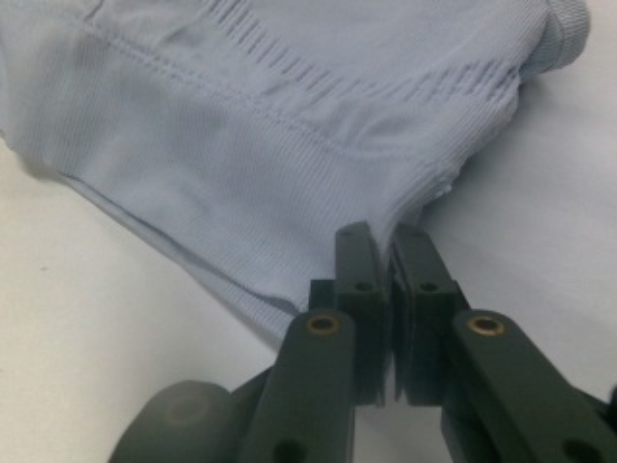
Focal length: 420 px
What's the camera depth reading for the spot at x=577, y=70? No need to be exact. Answer: Looks like 163 millimetres.
Estimate the distance from the camera to the spot at x=479, y=166. No need to be exact. Answer: The camera is 147 millimetres from the spot at x=479, y=166.
Which has the larger depth value, the spot at x=268, y=157 or the spot at x=562, y=107? Answer: The spot at x=562, y=107 is further.
Camera-to-spot at x=27, y=209 range? No need to be exact. Answer: It's about 173 millimetres away.
Which one is more distant from the lens: the spot at x=141, y=344 or the spot at x=365, y=35? Answer: the spot at x=365, y=35
Calculate the distance from the spot at x=27, y=209 to the spot at x=562, y=107. No need to be exact. Answer: Somewhere around 213 millimetres.
Measure the spot at x=577, y=70 to the spot at x=365, y=35, straight line. No need to be exact. Answer: It's about 89 millimetres.
